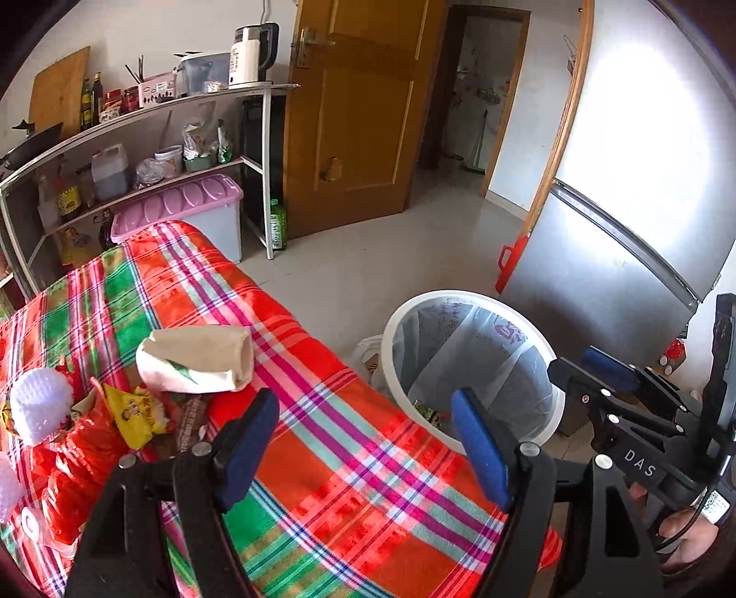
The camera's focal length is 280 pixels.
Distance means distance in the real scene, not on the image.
The distance from pixel (x=433, y=280) to pixel (x=525, y=305) is 560 mm.
Of pixel (x=382, y=286) and pixel (x=438, y=534), nearest the camera position is pixel (x=438, y=534).
From the look of it, pixel (x=492, y=388) is 414 mm from the camera.
